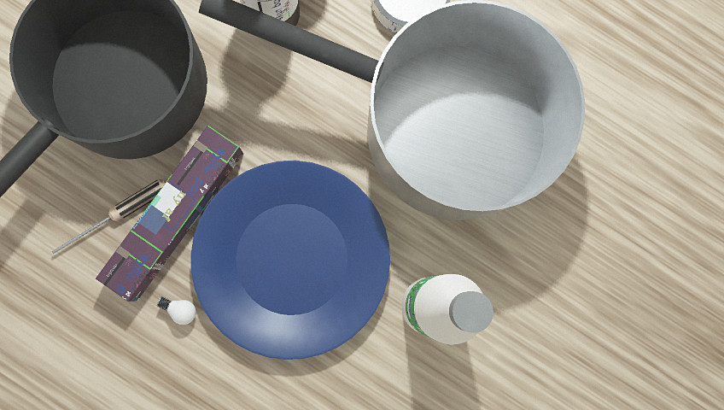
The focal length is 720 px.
<question>Depth estimate for the pot at 104,78, please. Answer in centimeters.</question>
<answer>Measured from the camera, the pot at 104,78 is 76.7cm away.</answer>
<question>Quick one: depth of pixel 277,357, in centimeters?</question>
<answer>Relative to the camera, pixel 277,357 sits at a depth of 72.4cm.</answer>
<question>quick q: pixel 224,228 farther from cam than the bottle at 446,308?</question>
<answer>yep</answer>
<question>Estimate the distance that separates the pot at 104,78 and the bottle at 446,308. Answer in centimeters.</question>
<answer>Going straight from the pot at 104,78 to the bottle at 446,308 covers 45.3cm.</answer>
